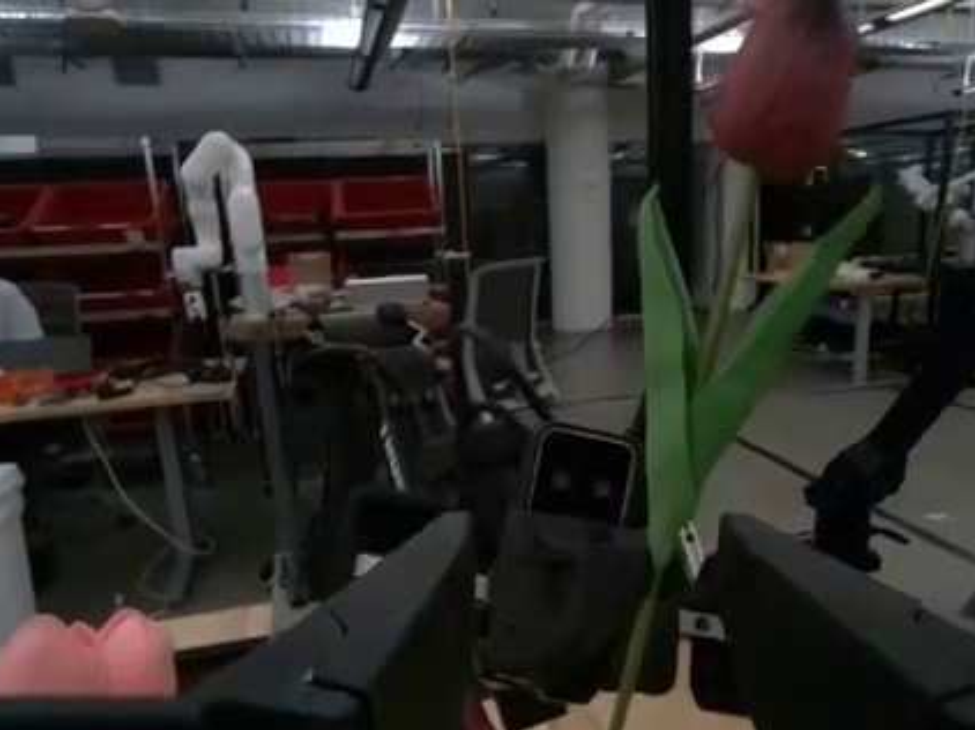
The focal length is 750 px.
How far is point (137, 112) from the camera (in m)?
4.613
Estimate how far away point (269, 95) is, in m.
4.887
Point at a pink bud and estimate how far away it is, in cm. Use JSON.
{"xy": [786, 84], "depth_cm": 18.7}
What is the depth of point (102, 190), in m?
3.467
